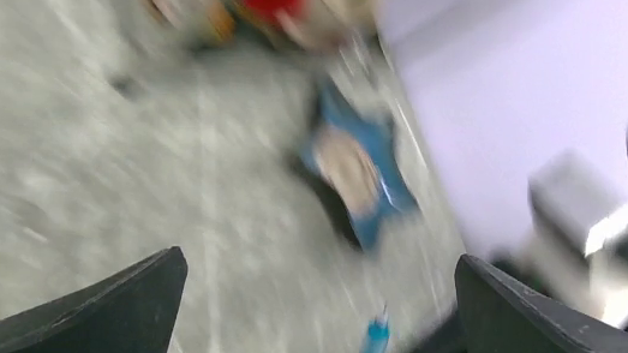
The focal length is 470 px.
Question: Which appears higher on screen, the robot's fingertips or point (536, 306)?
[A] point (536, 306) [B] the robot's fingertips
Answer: [B] the robot's fingertips

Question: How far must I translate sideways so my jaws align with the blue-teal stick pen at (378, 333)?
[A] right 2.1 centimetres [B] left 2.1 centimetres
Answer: [A] right 2.1 centimetres

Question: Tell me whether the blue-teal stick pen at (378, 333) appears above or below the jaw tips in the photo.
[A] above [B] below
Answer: [B] below

